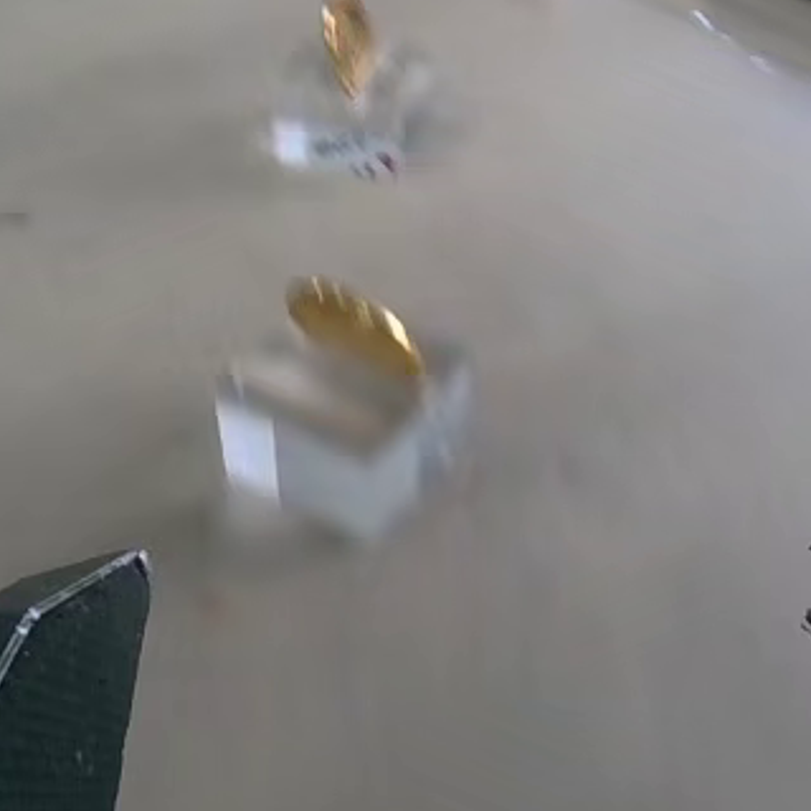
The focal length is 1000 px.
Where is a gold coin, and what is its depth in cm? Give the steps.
Position in the image: (351, 325)
Opposite edges: (288, 296), (418, 351)
Size in the image = sqrt((418 - 288)^2 + (351 - 296)^2) = 141 px
True size: about 2.7 cm
Distance from the camera = focal length * true size / size in the image = 1000 * 2.7 / 141 = 19.1 cm
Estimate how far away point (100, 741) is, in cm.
8.7
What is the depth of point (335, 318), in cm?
18.1
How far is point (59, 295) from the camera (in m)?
0.231
